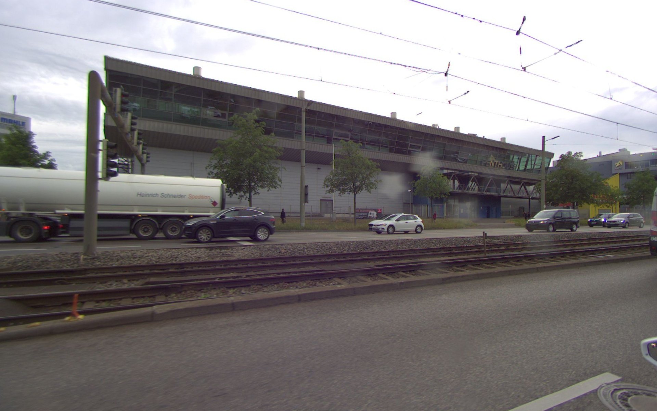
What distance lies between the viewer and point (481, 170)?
68.9 metres

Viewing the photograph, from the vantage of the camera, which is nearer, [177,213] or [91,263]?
[91,263]

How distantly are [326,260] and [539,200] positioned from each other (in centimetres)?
4553

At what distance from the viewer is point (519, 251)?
12.8 metres

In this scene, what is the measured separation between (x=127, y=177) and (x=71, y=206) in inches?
107

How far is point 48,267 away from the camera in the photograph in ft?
29.7

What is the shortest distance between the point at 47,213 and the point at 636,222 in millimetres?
23360

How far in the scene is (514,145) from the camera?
71.9 meters

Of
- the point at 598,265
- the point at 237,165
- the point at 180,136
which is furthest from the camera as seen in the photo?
the point at 180,136

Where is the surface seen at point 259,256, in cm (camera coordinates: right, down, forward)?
(-233, 150, 1093)

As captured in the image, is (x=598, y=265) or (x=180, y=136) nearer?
(x=598, y=265)

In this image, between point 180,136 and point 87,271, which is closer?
point 87,271

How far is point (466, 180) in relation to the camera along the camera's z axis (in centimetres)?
6650

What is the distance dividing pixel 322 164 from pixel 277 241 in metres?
38.0

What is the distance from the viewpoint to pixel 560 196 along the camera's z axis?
157 feet

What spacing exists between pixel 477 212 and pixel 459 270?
216ft

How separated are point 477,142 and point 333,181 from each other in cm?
4266

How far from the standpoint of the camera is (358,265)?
9400 mm

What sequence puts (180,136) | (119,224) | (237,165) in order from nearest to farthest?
1. (119,224)
2. (237,165)
3. (180,136)

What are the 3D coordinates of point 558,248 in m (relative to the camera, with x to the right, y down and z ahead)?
(9.36, 1.60, 13.85)

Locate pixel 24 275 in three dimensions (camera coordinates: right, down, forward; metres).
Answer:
(-7.56, 1.61, 8.31)

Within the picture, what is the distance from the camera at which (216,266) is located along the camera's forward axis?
33.1 feet

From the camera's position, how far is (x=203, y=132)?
3925 cm
